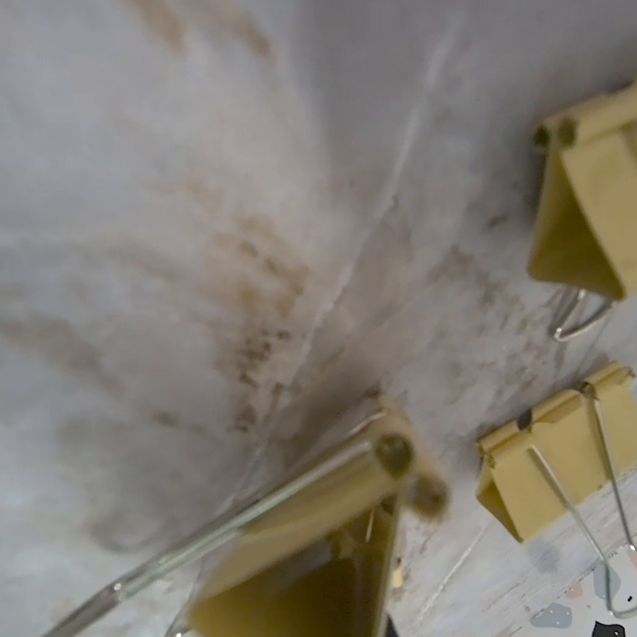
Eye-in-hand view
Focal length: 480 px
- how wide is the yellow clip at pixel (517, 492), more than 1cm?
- yep
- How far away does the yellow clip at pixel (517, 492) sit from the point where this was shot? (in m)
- It's 0.129m away.
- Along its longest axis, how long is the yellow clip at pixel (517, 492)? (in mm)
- It measures roughly 52mm.
